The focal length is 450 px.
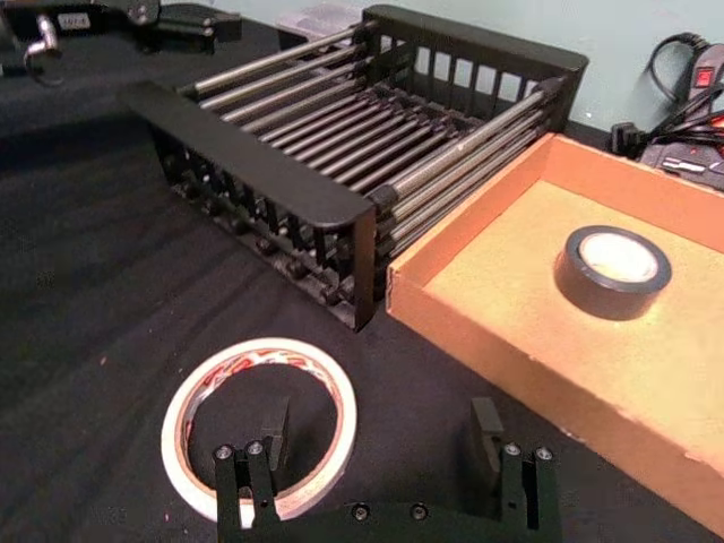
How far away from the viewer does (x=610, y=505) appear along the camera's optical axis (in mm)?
195

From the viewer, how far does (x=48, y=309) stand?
27.7cm

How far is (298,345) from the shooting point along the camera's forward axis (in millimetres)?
243

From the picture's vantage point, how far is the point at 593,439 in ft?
0.68

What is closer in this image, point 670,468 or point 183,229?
point 670,468

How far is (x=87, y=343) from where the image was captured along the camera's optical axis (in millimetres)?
259

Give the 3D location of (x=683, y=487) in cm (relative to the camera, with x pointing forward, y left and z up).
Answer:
(18.5, -13.3, -8.7)

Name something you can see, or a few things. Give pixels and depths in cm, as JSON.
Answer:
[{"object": "white tape", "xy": [268, 354], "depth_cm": 24.6}]

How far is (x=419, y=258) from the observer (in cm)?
25.9

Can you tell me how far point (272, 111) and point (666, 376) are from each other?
37.0 centimetres

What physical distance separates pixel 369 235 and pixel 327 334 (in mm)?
75

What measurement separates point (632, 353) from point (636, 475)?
0.240 feet

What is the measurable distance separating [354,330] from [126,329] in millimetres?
137

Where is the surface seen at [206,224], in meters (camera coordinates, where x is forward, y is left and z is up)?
(0.336, 0.120, 0.041)

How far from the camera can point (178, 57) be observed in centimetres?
58.4

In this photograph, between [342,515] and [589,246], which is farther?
[589,246]

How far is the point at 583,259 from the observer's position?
0.867 feet
